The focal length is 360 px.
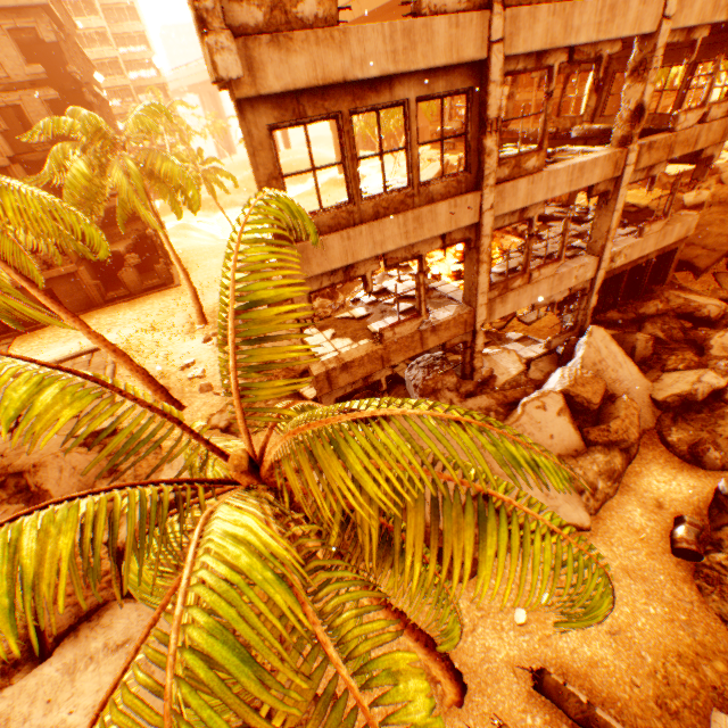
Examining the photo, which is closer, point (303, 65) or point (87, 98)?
point (303, 65)

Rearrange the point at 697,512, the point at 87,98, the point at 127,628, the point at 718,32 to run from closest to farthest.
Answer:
1. the point at 127,628
2. the point at 697,512
3. the point at 718,32
4. the point at 87,98

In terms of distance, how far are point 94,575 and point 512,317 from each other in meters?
15.8

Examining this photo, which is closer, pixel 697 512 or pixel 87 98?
pixel 697 512

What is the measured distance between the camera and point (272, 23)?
17.4ft

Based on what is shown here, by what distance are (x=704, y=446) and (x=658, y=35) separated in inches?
392

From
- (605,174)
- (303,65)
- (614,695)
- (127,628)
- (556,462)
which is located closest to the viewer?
(556,462)

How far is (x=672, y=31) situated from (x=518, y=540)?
12.6 m

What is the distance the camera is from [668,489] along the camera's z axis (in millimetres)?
9406

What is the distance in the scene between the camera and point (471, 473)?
357 cm

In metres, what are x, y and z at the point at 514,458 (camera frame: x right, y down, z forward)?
(0.88, 0.55, 2.12)

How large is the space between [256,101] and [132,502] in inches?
235

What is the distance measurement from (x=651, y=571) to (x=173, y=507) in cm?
1210

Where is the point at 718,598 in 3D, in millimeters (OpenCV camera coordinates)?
(7297, 4837, 7496)

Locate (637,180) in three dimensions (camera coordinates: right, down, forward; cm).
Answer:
(810, -544, 1077)

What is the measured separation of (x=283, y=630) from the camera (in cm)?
166

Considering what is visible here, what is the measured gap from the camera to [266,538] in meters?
2.02

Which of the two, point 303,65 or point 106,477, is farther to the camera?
point 106,477

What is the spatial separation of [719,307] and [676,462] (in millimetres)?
6514

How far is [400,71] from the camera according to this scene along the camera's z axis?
6.30 metres

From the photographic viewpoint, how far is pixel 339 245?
7.33 meters

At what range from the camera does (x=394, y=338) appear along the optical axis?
9.33 metres

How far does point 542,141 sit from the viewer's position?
855cm
